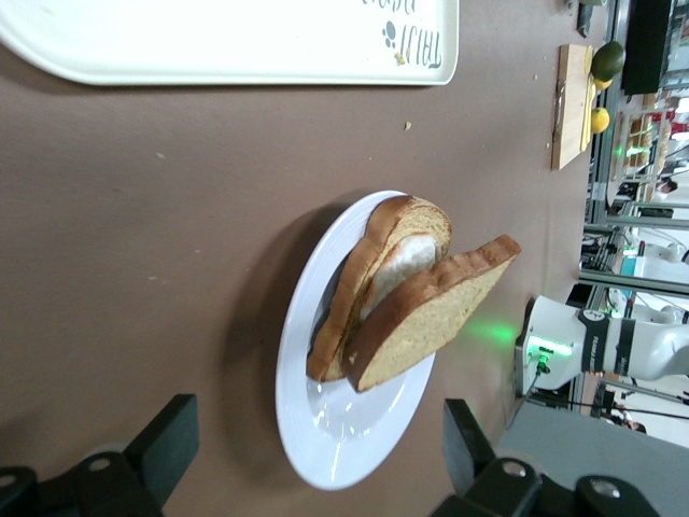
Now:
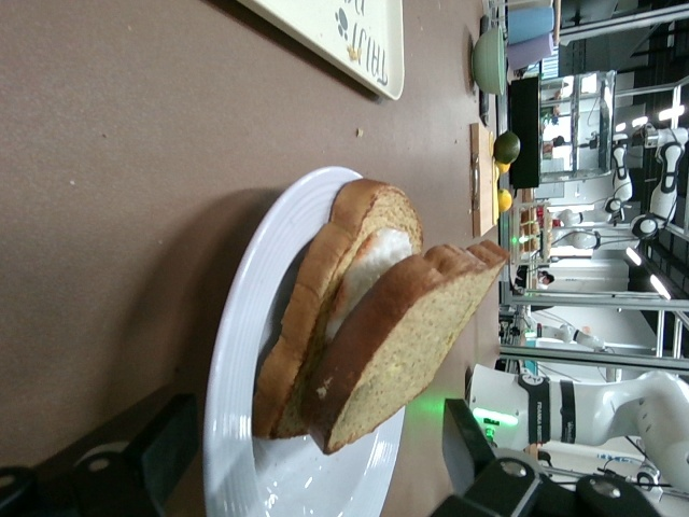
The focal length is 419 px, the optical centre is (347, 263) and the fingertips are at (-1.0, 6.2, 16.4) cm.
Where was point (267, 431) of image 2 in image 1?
[319, 377]
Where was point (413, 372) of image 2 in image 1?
[428, 339]
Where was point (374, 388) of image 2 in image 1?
[389, 356]
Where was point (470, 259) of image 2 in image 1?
[470, 268]
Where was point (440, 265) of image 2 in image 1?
[439, 279]
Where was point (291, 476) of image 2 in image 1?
[335, 403]
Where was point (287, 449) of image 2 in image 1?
[334, 386]
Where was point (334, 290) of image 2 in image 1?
[365, 287]
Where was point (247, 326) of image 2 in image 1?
[301, 321]
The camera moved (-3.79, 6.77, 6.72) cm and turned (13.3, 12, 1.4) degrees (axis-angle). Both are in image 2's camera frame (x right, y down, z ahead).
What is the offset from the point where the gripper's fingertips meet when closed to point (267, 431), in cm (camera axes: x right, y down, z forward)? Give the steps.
Same point in image 1: (319, 377)
Lens distortion: small
With the camera's turn undone = (319, 377) rotated by (-13.3, -12, -1.4) degrees = (225, 500)
Disparity in y = 500 - 431 = 69 px
Pixels from centre = 500 - 263 = 237 px
Depth = (focal length * move down - pixels from centre * move ahead) / disparity = (419 * 6.77 - 237 * 6.72) / 69 = (2836.63 - 1592.64) / 69 = 1243.99 / 69 = 18.0 cm
Right of the camera = (x - centre x) * depth / focal length = (267 - 347) * 18.0 / 419 = -3.4 cm
Down from the camera = (y - centre y) * depth / focal length = (431 - 263) * 18.0 / 419 = 7.2 cm
From the fingertips = (right, down, depth) - fingertips = (-3.4, 7.2, 18.0) - (-1.0, 6.2, 16.4) = (-2.4, 1.0, 1.6) cm
Between the fingers? no
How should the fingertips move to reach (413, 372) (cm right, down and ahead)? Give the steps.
Same point in image 1: (428, 339)
Lens distortion: small
With the camera's turn undone = (428, 339) rotated by (-13.3, -12, -1.4) degrees = (345, 442)
Disparity in y = 442 - 372 = 70 px
Pixels from centre = 442 - 263 = 179 px
Depth = (focal length * move down - pixels from centre * move ahead) / disparity = (419 * 6.77 - 179 * 6.72) / 70 = (2836.63 - 1202.88) / 70 = 1633.75 / 70 = 23.3 cm
Right of the camera = (x - centre x) * depth / focal length = (413 - 347) * 23.3 / 419 = 3.7 cm
Down from the camera = (y - centre y) * depth / focal length = (372 - 263) * 23.3 / 419 = 6.1 cm
From the fingertips = (right, down, depth) - fingertips = (3.7, 6.1, 23.3) - (-1.0, 6.2, 16.4) = (4.7, -0.1, 6.9) cm
Between the fingers? no
